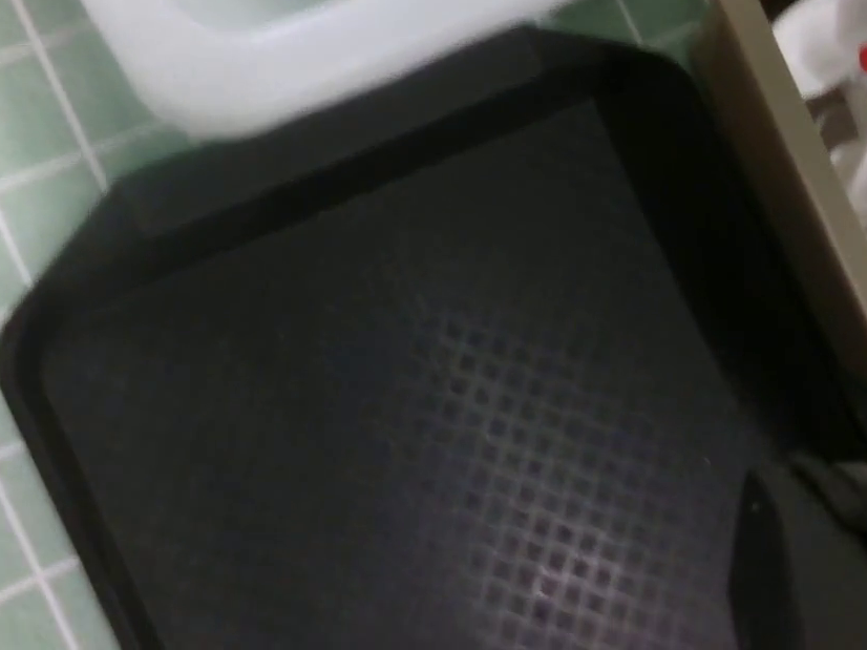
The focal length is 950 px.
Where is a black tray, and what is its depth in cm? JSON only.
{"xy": [397, 425], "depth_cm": 38.2}
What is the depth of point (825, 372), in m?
0.413
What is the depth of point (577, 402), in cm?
39.9
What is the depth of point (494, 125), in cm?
40.0
